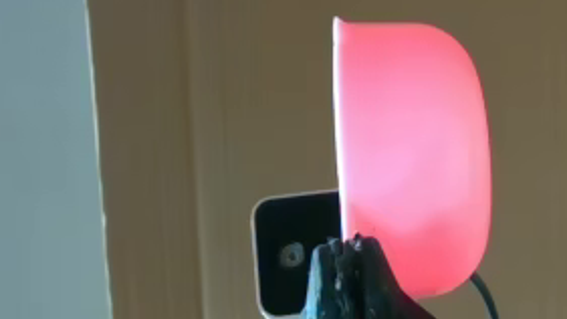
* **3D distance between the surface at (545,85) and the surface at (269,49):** 353mm.
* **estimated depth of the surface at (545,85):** 794mm.
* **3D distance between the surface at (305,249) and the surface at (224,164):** 675mm.
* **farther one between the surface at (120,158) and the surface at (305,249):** The surface at (120,158).
